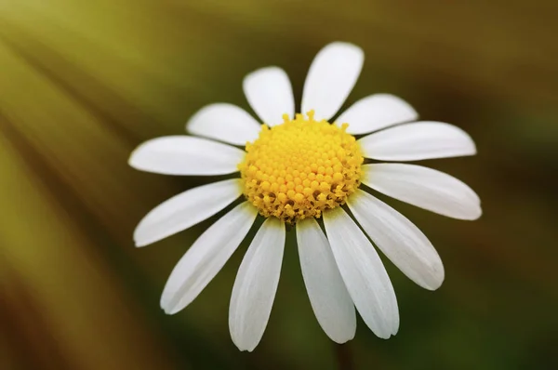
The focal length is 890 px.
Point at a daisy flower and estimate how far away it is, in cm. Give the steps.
Location: (308, 195)
Opposite edges: (138, 226), (464, 184)
Apparent size = √((464 - 138)² + (226 - 184)²) = 329 px
True size ≈ 2.8 cm
Distance = focal length · true size / apparent size = 890 · 2.8 / 329 = 7.6 cm
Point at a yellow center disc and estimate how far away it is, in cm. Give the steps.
Location: (300, 168)
Opposite edges: (244, 185), (360, 151)
Apparent size = √((360 - 244)² + (185 - 151)²) = 121 px
True size ≈ 1.0 cm
Distance = focal length · true size / apparent size = 890 · 1.0 / 121 = 7.4 cm
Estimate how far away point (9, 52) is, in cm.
8.6
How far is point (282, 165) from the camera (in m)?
0.076
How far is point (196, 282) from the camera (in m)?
0.074
